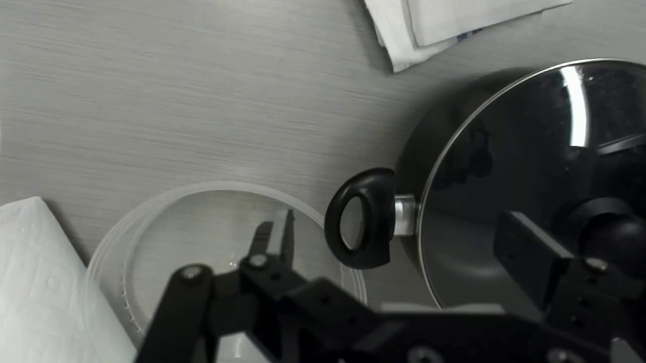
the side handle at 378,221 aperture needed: 52 mm
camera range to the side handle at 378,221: 271 mm
